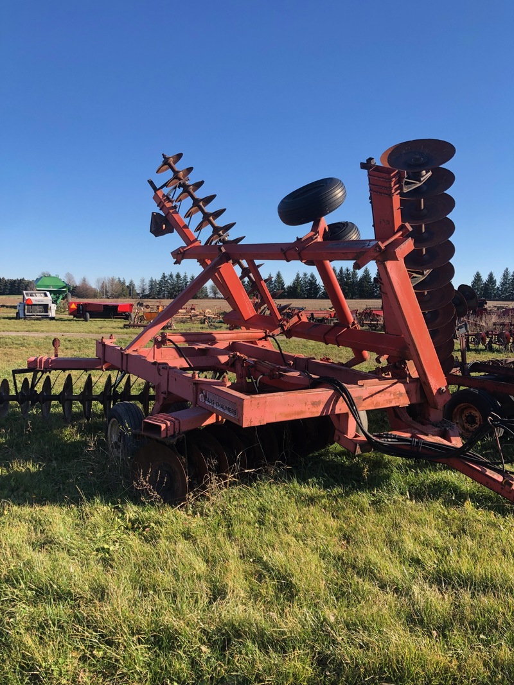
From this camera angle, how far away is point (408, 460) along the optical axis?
470 centimetres

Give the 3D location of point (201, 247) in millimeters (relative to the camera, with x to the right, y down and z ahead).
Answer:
(-765, -1309, 6406)

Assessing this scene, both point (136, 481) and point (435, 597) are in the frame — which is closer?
point (435, 597)

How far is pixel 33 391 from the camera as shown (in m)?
6.43

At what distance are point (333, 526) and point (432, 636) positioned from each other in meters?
1.13

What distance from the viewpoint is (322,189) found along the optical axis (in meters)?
4.97

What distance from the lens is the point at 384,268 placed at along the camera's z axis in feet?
13.4

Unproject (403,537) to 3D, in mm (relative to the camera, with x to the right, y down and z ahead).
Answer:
(980, 1299, 3105)

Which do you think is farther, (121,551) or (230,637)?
(121,551)

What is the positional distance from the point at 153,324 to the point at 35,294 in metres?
32.4

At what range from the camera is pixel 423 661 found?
2033 millimetres

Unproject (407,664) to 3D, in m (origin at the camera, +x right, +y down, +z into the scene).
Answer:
(0.65, 1.40, 2.02)

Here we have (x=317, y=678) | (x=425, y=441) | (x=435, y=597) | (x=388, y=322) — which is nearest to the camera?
(x=317, y=678)

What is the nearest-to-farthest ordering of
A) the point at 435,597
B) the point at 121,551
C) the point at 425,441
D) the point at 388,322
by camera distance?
1. the point at 435,597
2. the point at 121,551
3. the point at 425,441
4. the point at 388,322

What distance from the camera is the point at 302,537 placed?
315 cm

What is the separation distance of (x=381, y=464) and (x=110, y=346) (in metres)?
3.58

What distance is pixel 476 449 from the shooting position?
5242 millimetres

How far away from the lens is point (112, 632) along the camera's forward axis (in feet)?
7.34

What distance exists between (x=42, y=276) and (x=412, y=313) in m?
45.4

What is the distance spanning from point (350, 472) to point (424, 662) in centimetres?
248

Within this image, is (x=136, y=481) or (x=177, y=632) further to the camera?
(x=136, y=481)

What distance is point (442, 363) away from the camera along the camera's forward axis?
21.1 ft

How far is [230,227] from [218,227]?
0.60 feet
